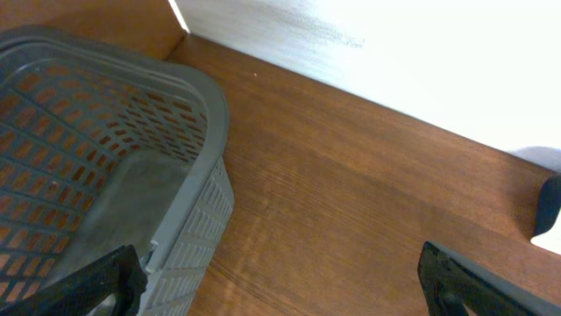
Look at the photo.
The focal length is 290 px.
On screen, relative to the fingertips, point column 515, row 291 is lower.
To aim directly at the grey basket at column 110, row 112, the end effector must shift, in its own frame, down.
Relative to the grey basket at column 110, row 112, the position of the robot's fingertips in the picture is lower.
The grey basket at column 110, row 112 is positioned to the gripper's left.
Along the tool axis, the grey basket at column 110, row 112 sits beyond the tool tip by 0.342 m.
